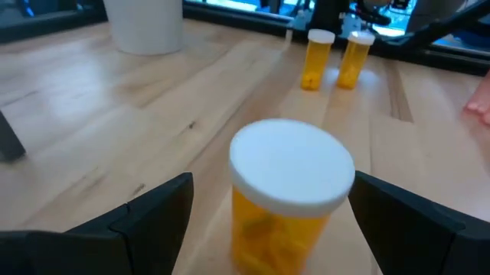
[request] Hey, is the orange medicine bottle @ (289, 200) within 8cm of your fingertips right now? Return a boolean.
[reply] true
